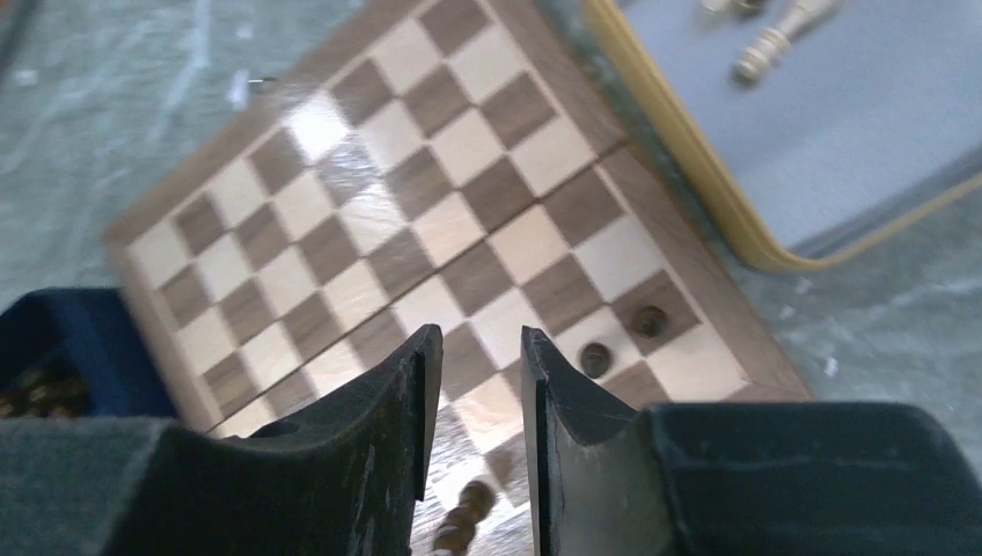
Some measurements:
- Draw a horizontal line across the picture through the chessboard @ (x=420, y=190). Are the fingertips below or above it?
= below
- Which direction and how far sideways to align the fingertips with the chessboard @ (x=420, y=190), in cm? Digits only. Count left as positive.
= 3.5
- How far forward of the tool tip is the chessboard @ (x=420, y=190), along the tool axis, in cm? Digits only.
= 11.7
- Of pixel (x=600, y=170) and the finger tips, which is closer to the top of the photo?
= pixel (x=600, y=170)
